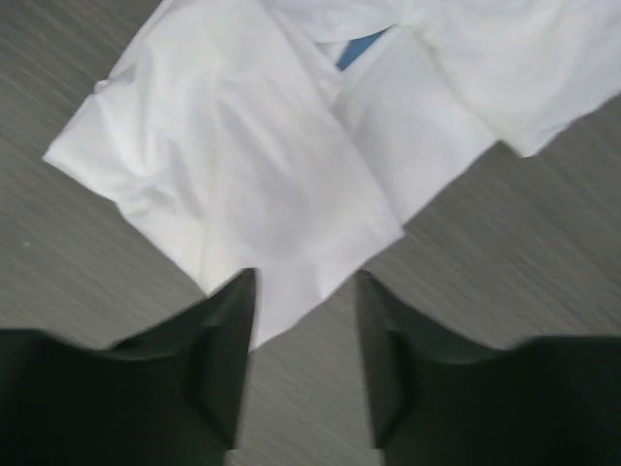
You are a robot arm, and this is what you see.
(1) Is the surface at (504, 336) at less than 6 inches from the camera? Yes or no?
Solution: no
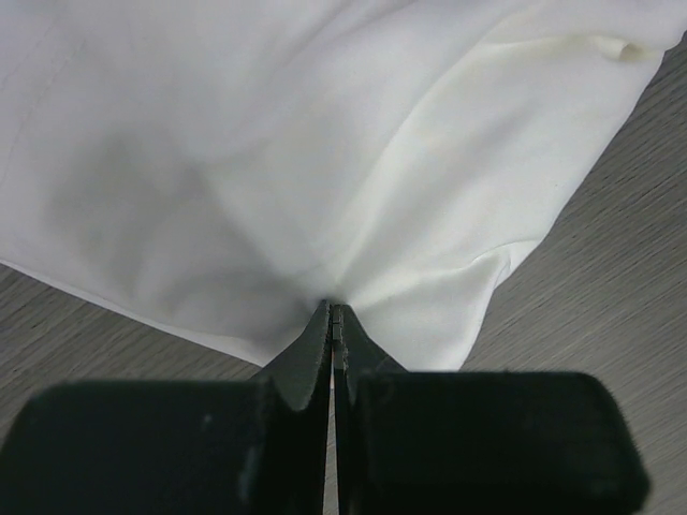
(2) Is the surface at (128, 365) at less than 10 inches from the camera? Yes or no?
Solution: yes
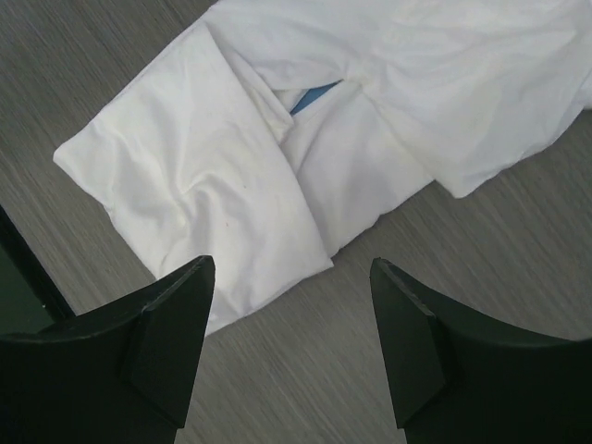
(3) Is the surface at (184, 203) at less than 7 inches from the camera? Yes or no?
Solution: no
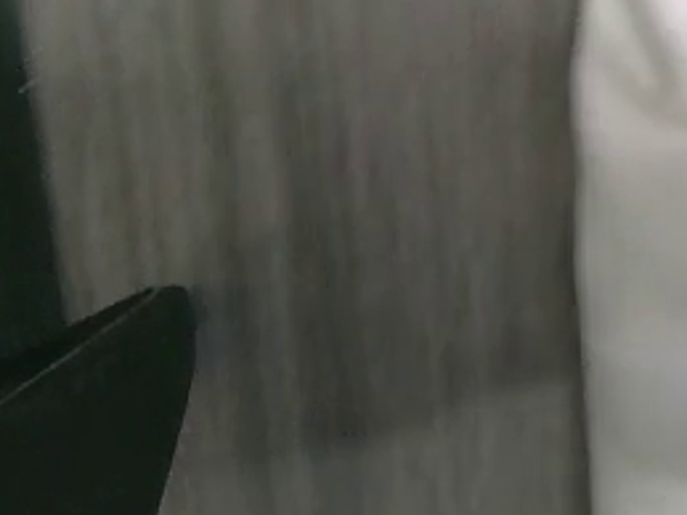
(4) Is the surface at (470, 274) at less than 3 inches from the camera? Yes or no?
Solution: no
